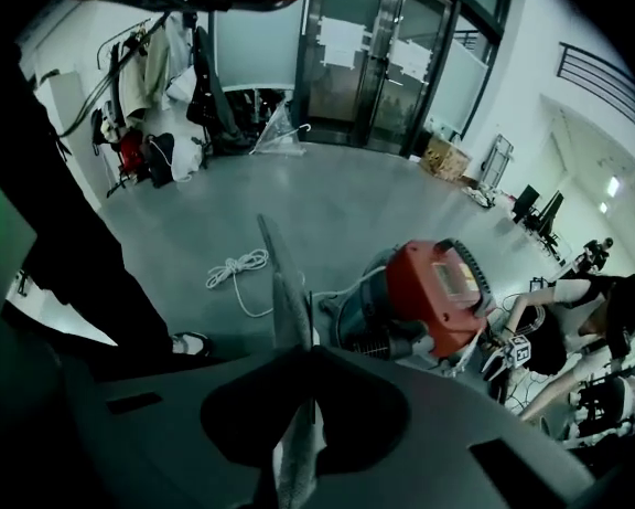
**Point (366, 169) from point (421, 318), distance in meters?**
1.81

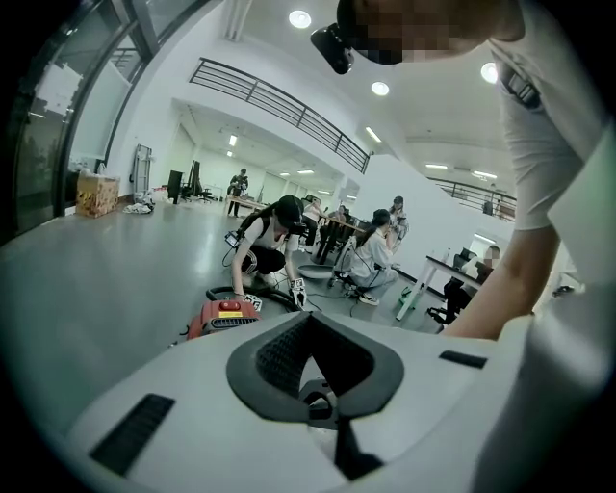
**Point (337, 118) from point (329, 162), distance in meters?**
1.85

